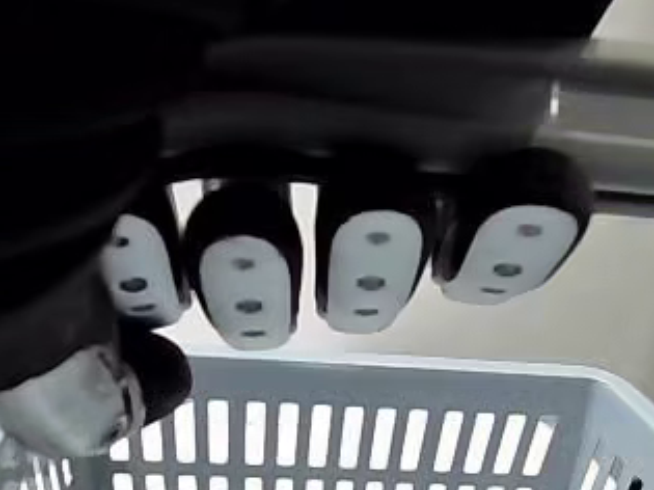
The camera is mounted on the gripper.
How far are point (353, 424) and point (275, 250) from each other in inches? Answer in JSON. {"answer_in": 8.5}
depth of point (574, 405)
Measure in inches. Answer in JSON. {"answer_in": 11.2}
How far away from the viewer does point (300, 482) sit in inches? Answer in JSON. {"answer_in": 11.4}
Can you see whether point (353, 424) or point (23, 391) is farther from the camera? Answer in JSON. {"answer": "point (353, 424)"}
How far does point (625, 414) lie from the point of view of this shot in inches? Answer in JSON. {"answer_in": 10.2}
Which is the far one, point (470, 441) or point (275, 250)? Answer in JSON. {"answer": "point (470, 441)"}
